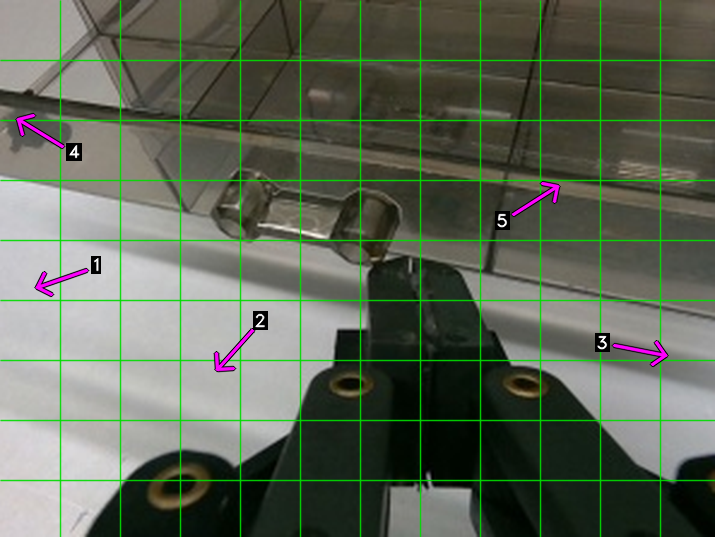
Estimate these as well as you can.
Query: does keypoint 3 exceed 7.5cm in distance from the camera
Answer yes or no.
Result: Yes
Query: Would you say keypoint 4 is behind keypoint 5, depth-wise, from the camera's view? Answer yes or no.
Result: Yes
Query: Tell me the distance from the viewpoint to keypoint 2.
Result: 17.4cm
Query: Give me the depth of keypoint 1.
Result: 20.4cm
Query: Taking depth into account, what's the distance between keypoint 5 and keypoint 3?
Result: 10.9cm
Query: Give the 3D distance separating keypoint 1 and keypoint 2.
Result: 8.8cm
